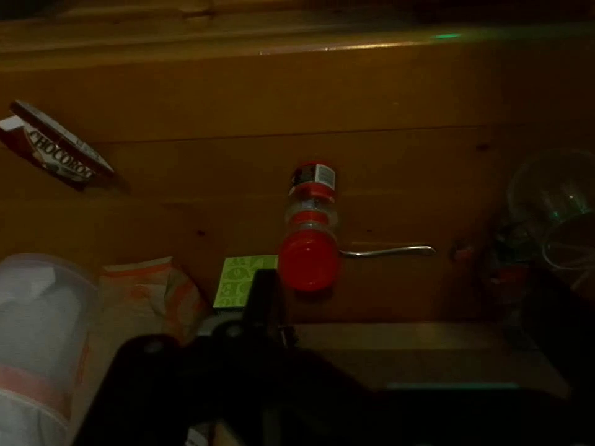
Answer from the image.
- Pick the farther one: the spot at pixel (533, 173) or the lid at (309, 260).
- The spot at pixel (533, 173)
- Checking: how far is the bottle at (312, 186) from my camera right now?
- 0.448 m
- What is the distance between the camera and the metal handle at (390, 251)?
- 0.547 m
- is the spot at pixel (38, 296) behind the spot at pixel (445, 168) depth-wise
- Yes
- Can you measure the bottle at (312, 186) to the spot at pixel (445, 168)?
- 0.142 m
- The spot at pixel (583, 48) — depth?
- 0.383 m
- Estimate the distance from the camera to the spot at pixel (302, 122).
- 0.448 m
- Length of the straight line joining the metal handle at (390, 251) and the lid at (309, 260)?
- 0.201 m
